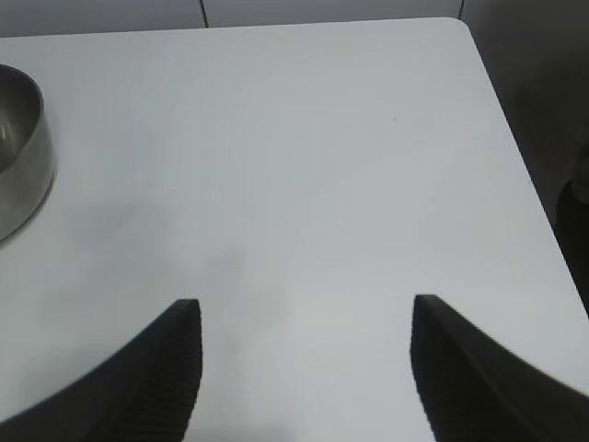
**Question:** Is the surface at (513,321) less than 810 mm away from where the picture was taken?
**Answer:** Yes

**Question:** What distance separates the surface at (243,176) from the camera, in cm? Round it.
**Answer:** It's 46 cm away.

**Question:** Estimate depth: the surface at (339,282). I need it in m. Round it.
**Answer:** About 0.38 m from the camera.

